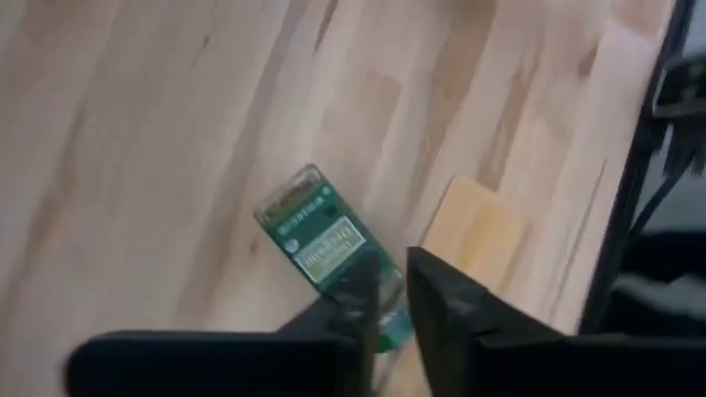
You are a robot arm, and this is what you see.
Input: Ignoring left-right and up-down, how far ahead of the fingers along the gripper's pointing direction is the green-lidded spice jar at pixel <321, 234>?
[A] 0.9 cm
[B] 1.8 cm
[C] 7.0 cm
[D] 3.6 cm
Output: C
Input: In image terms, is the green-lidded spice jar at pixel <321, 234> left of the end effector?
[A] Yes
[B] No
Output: A
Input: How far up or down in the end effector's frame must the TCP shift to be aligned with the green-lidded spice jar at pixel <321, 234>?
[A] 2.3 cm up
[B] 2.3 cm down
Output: B
